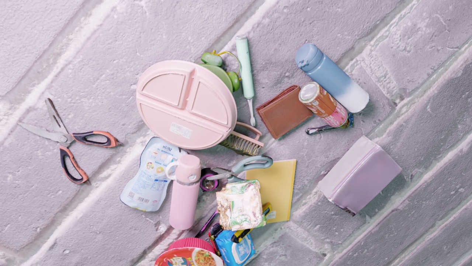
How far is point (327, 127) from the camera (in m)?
0.893
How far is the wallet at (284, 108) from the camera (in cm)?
85.2
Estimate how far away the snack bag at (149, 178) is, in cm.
83.4
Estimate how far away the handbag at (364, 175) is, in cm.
95.1
